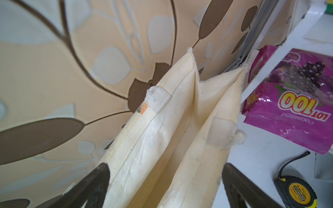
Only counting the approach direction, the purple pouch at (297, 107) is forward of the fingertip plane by 105mm.
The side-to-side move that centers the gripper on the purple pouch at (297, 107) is 220mm right.
